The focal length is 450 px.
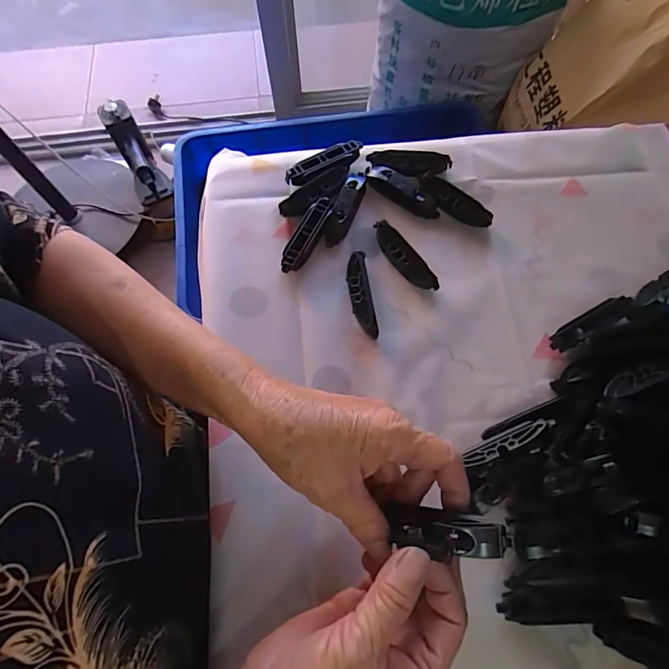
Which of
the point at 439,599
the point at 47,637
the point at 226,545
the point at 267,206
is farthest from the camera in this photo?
the point at 267,206

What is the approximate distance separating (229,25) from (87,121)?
1.773 feet

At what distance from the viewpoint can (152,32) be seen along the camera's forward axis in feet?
4.78

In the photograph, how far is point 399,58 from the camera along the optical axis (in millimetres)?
848

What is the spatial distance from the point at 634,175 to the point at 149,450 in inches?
19.43

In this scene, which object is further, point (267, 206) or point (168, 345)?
point (267, 206)

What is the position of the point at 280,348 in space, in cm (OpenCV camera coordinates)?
(-4.5, 1.2, 37.5)

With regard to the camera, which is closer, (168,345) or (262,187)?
(168,345)

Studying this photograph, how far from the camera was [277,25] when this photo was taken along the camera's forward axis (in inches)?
42.39

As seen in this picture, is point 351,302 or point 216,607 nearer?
point 216,607

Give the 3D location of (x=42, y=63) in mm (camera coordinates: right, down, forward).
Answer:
(-882, -822, 1349)

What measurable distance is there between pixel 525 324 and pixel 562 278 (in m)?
0.06

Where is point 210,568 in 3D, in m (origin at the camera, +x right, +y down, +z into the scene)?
(-0.082, 0.155, 0.303)

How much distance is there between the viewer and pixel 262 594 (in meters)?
0.30

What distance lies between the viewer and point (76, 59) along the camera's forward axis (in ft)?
4.38

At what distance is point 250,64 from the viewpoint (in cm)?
127.9

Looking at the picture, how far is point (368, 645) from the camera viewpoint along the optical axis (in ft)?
0.70

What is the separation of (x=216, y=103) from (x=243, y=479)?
4.079 feet

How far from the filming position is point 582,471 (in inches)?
12.35

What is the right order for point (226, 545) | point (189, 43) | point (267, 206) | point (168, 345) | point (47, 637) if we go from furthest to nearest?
1. point (189, 43)
2. point (267, 206)
3. point (226, 545)
4. point (168, 345)
5. point (47, 637)

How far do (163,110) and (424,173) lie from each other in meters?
1.09

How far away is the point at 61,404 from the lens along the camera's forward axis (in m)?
0.22

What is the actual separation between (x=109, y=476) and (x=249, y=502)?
0.362ft
